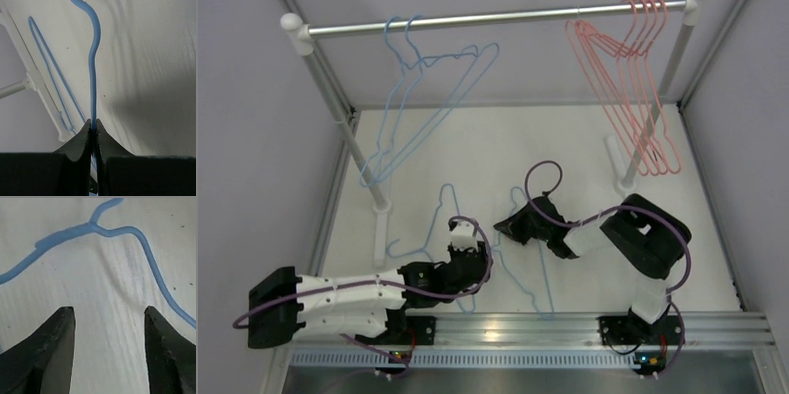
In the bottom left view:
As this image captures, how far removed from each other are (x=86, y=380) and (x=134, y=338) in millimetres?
38

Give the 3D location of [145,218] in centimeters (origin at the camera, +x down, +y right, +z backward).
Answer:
(-4.9, 2.9, -22.4)

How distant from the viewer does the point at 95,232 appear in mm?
215

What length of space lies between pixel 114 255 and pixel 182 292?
0.051 metres

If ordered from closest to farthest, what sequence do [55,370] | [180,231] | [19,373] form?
[19,373] → [55,370] → [180,231]

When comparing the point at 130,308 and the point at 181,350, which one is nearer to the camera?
the point at 181,350

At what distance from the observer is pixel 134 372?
22.4cm

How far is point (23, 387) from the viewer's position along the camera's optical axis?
0.074m

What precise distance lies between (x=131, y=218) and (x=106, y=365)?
9.0 centimetres

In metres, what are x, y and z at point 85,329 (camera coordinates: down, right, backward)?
(0.020, -0.007, -0.215)

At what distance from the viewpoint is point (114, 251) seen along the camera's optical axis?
21.9 cm

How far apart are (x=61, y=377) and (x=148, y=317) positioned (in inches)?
1.46

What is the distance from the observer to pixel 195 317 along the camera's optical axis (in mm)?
234

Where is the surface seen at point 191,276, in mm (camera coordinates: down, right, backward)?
(-13, 60, -233)

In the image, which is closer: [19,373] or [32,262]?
[19,373]

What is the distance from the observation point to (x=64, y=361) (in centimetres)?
12.6

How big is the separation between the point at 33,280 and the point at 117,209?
0.219 feet

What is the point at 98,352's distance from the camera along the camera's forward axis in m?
0.217

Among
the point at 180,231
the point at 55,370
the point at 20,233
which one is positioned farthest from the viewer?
the point at 180,231

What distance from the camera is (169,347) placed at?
3.93 inches

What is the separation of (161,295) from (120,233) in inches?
1.82

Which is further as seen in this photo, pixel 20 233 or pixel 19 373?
pixel 20 233

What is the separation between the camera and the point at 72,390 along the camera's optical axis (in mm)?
213
